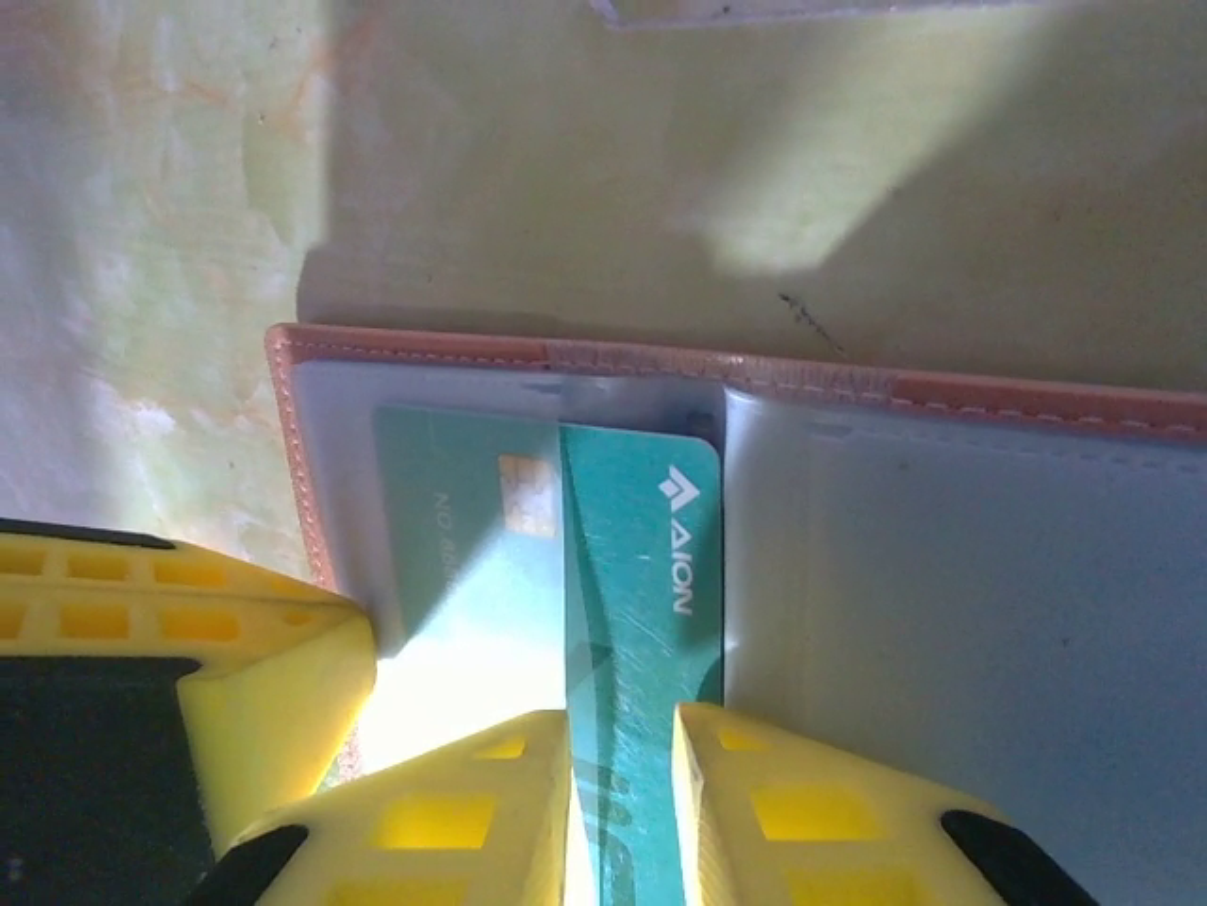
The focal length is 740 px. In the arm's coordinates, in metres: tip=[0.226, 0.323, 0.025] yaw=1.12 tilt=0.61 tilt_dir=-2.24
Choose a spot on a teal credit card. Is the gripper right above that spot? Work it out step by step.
Teal credit card: pixel (642, 604)
Spot straight below the gripper: (645, 718)
Offset right in the image ≈ -0.001 m
Offset up in the image ≈ 0.017 m
Image right, in the arm's axes = (cos(yaw), sin(yaw)) = (cos(1.12), sin(1.12)) = (0.436, 0.900)
Image up, in the arm's axes = (-sin(yaw), cos(yaw)) = (-0.900, 0.436)
Move = offset right × image right + offset up × image up = -0.001 × (0.436, 0.900) + 0.017 × (-0.900, 0.436) = (-0.016, 0.007) m
Target = tip + move = (0.226, 0.323) + (-0.016, 0.007) = (0.210, 0.330) m
Distance to move = √((-0.016)² + 0.007²) = 0.017 m
Lined up (within 0.02 m)? 0.017 < 0.02, so yes
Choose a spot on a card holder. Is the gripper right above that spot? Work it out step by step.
Card holder: pixel (981, 569)
Spot straight below the gripper: (645, 718)
Offset right in the image ≈ 0.037 m
Offset up in the image ≈ 0.030 m
Image right, in the arm's axes = (cos(yaw), sin(yaw)) = (cos(1.12), sin(1.12)) = (0.436, 0.900)
Image up, in the arm's axes = (-sin(yaw), cos(yaw)) = (-0.900, 0.436)
Move = offset right × image right + offset up × image up = 0.037 × (0.436, 0.900) + 0.030 × (-0.900, 0.436) = (-0.011, 0.046) m
Target = tip + move = (0.226, 0.323) + (-0.011, 0.046) = (0.215, 0.369) m
Distance to move = √((-0.011)² + 0.046²) = 0.047 m
Lined up (within 0.02 m)? 0.047 ≥ 0.02, so no
